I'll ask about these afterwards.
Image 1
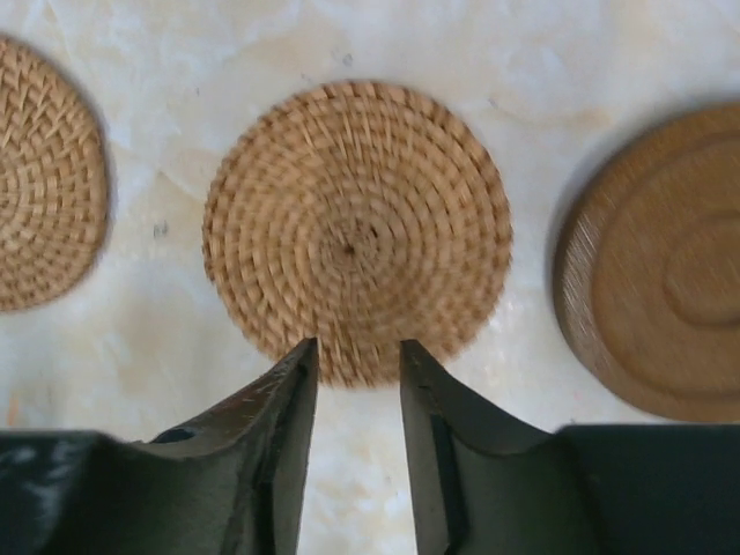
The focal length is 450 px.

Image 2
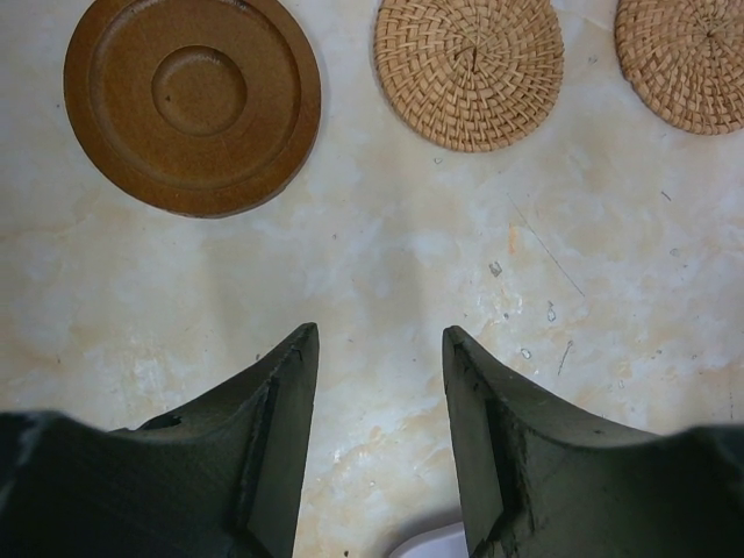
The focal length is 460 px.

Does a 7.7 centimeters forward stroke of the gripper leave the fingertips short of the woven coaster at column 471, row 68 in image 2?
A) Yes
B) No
A) Yes
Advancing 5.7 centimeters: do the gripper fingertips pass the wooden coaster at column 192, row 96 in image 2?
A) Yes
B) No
B) No
